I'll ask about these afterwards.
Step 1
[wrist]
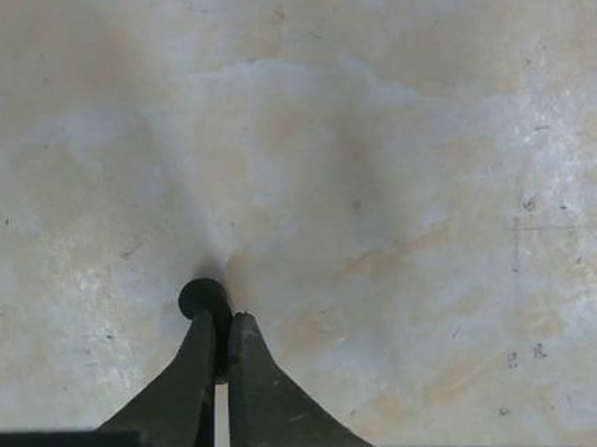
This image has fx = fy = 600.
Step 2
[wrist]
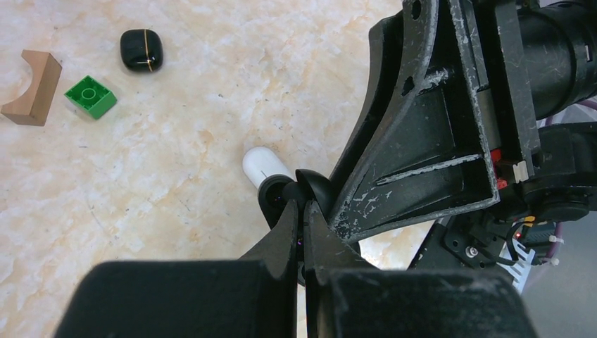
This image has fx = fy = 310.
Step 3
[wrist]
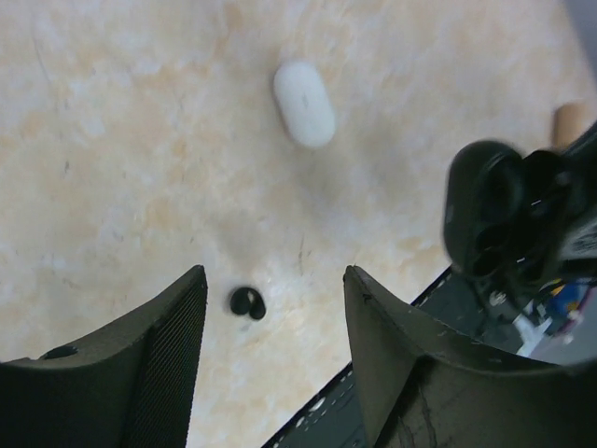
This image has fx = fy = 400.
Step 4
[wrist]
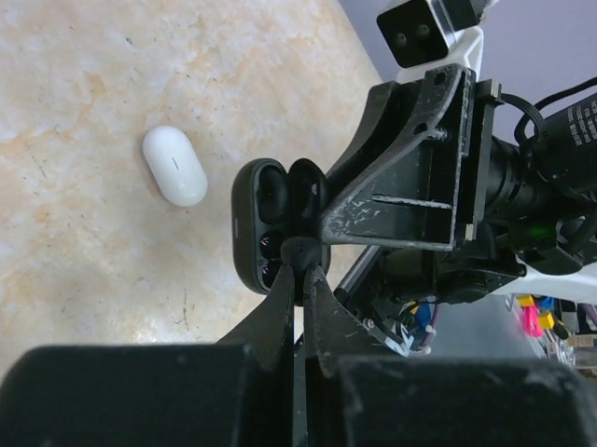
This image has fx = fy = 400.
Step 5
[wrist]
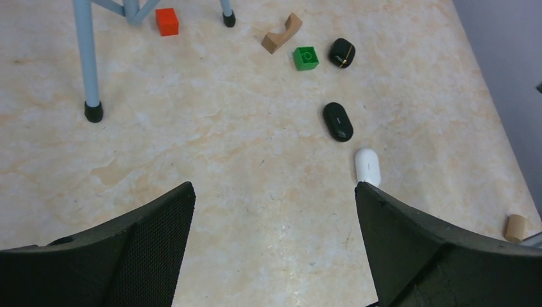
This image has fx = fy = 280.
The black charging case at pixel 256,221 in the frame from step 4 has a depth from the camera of 19 cm.
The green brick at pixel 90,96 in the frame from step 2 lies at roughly 33 cm from the camera.
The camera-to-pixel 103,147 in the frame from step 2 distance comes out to 32 cm.
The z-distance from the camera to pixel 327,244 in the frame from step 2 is 9 cm.
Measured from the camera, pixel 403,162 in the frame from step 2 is 14 cm away.
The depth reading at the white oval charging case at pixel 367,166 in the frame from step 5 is 43 cm.
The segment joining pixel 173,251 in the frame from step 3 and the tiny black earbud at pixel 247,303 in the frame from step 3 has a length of 6 cm.
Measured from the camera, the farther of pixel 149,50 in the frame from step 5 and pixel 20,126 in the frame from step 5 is pixel 149,50 in the frame from step 5.
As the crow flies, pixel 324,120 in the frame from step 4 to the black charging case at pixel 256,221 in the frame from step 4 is 34 cm.
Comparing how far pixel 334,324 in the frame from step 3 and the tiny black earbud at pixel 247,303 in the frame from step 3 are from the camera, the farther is pixel 334,324 in the frame from step 3.
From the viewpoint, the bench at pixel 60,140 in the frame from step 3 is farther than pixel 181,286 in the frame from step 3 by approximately 12 cm.
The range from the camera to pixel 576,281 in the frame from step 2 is 39 cm.
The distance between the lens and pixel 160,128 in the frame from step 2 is 34 cm.
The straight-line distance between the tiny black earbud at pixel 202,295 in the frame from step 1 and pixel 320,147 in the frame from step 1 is 5 cm.
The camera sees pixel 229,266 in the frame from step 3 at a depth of 28 cm.
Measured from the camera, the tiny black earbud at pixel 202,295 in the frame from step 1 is 16 cm away.
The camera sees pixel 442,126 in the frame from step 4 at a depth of 22 cm.
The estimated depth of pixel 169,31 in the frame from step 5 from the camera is 39 cm.
